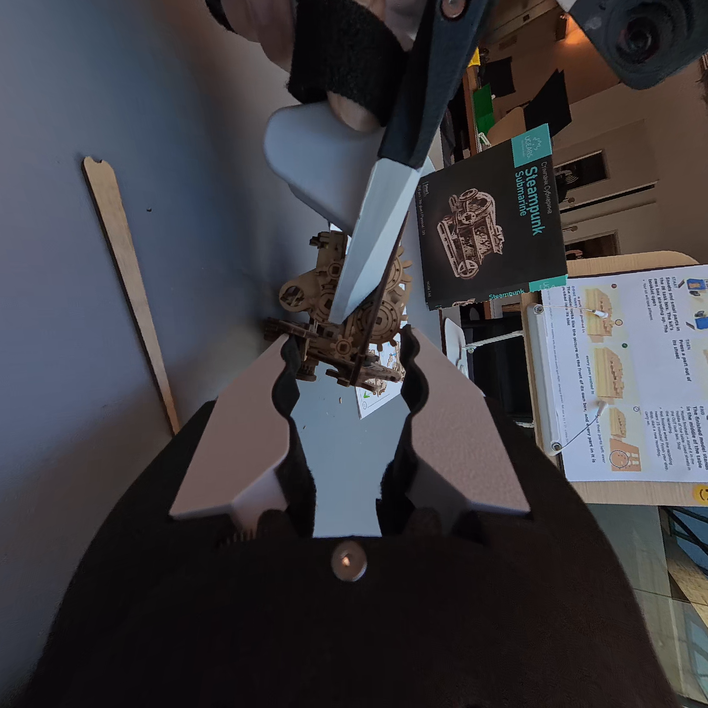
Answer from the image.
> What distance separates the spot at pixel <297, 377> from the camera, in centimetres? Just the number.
14.6
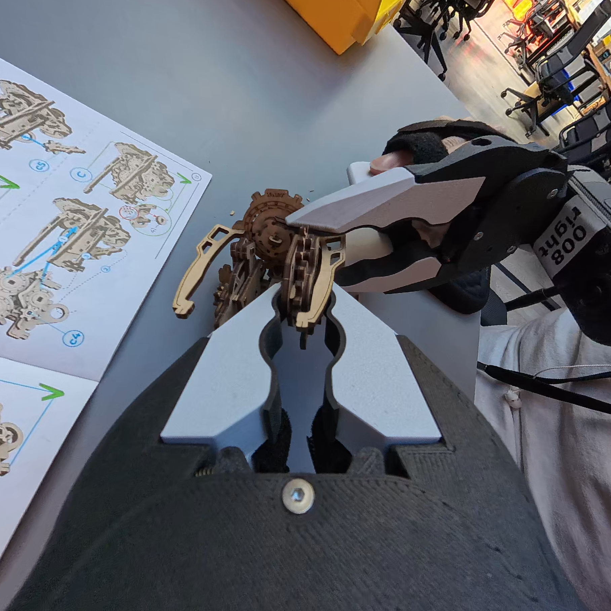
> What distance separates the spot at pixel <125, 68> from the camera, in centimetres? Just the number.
19.5
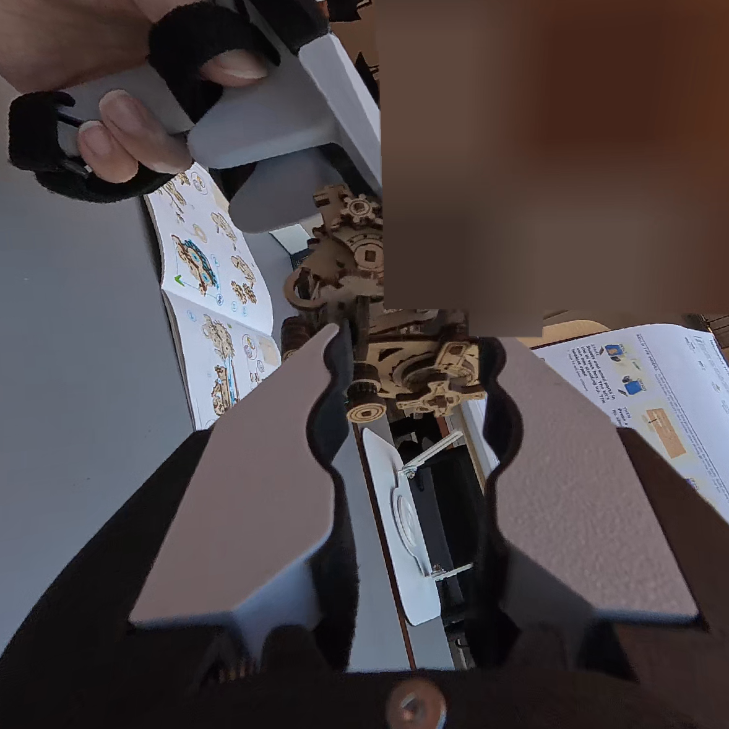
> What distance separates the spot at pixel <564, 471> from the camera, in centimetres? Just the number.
8.0
